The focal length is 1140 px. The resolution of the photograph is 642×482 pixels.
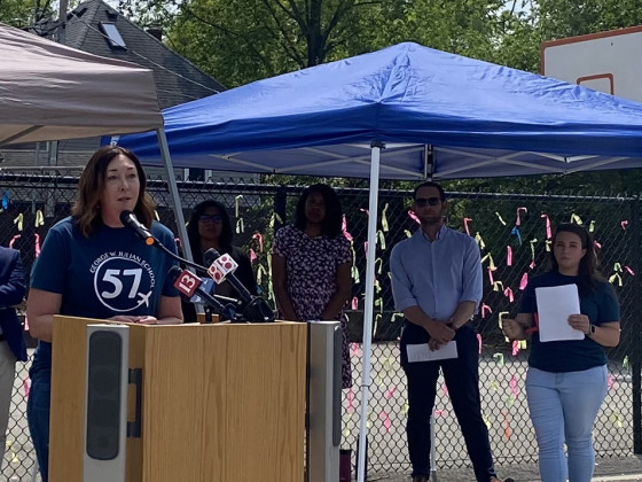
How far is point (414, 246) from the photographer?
7007 millimetres

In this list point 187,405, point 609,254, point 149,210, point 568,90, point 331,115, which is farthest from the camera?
point 609,254

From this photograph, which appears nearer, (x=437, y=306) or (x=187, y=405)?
(x=187, y=405)

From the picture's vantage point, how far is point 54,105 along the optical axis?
4.37 meters

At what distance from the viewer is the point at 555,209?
47.7 ft

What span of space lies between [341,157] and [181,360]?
15.3 ft

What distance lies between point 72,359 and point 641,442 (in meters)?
6.90

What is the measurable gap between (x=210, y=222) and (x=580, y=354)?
7.18ft

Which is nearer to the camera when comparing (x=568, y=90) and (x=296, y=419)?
(x=296, y=419)

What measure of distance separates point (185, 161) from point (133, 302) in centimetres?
298

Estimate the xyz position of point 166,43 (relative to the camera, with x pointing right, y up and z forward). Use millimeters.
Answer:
(-5364, 6881, 39657)

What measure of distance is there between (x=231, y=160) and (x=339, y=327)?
13.6 feet

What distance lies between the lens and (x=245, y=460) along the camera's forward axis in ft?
10.7

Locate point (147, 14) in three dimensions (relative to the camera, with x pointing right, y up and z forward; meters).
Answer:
(-5.31, 6.92, 34.81)

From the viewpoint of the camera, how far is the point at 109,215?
13.7ft

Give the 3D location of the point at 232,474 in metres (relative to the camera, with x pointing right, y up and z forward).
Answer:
(-0.25, -0.66, 3.24)

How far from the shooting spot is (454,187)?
1755 centimetres

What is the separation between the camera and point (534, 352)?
641 centimetres

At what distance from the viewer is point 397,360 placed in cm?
1356

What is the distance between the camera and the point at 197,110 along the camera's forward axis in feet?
21.3

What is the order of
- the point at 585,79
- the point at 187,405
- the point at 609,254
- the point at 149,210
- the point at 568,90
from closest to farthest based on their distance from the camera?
the point at 187,405
the point at 149,210
the point at 568,90
the point at 585,79
the point at 609,254

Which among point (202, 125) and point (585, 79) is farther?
point (585, 79)

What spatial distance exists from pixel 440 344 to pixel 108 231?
310 cm
